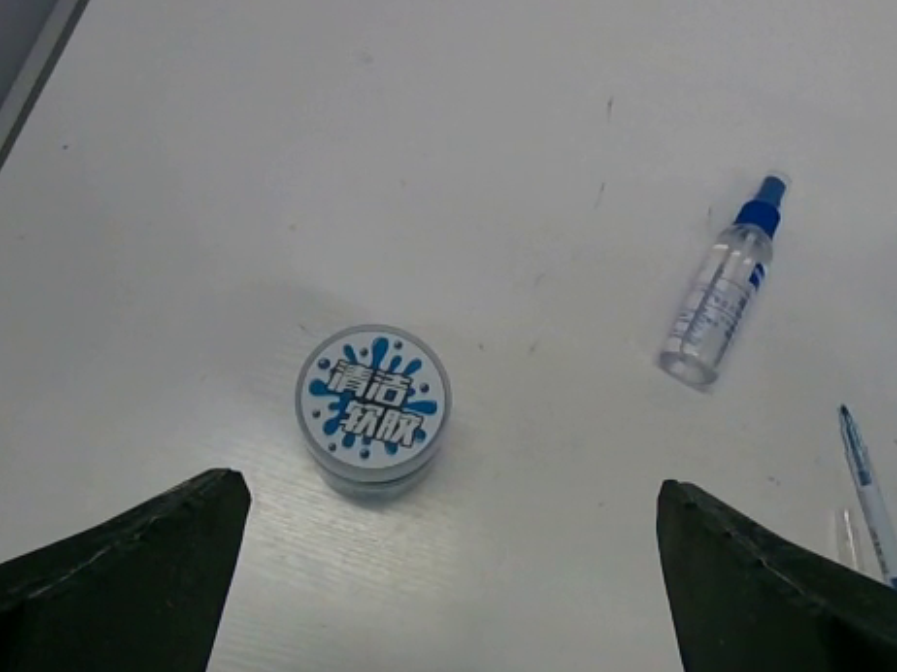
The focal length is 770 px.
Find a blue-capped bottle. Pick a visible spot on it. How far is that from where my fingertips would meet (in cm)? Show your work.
Where the fingertips would meet: pixel (446, 492), depth ~ 14.9 cm
Blue-capped bottle: pixel (730, 278), depth ~ 39.3 cm
Forward = object depth - fingertip depth = 39.3 - 14.9 = 24.4 cm
Right of the fingertips ~ 13.7 cm
Down from the fingertips ~ -8.3 cm
Distance = sqrt(forward**2 + right**2 + down**2) = sqrt(24.4**2 + 13.7**2 + (-8.3)**2) = 29.2 cm
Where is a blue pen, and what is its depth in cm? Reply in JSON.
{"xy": [872, 502], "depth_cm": 39.8}
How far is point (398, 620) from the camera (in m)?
0.355
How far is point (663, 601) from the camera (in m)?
0.373
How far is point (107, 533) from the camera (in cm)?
10.8
